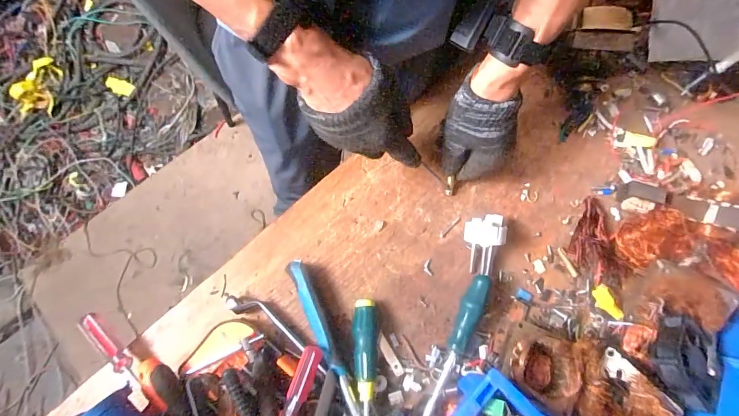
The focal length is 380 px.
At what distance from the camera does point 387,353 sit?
1.534 feet

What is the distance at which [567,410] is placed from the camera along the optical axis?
1.340 ft

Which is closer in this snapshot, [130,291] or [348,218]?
[348,218]

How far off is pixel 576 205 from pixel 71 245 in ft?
4.78

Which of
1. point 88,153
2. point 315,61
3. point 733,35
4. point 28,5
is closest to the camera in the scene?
point 315,61

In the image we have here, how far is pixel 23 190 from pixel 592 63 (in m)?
1.67

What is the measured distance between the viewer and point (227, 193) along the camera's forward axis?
52.43 inches

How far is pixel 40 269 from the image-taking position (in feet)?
4.02

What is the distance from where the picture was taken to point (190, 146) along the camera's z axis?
1.38 meters

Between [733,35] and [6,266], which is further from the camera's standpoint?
[6,266]

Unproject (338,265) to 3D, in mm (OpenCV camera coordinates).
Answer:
(-41, 76, 505)

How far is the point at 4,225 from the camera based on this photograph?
4.148 ft

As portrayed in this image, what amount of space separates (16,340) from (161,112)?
33.59 inches

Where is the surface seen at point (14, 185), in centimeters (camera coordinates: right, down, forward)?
(-119.6, -7.5, 130.8)

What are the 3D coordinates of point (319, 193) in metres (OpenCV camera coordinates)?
(-0.070, -0.020, 0.540)

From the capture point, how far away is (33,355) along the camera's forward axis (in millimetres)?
1166

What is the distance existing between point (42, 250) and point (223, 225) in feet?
1.86

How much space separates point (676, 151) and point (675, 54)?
0.13 metres

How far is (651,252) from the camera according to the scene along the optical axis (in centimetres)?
44.5

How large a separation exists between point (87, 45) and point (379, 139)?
167.8 cm

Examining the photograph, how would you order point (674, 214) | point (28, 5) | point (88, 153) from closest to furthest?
point (674, 214), point (88, 153), point (28, 5)

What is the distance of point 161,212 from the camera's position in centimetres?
129.6

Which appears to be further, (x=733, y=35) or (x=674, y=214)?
(x=733, y=35)
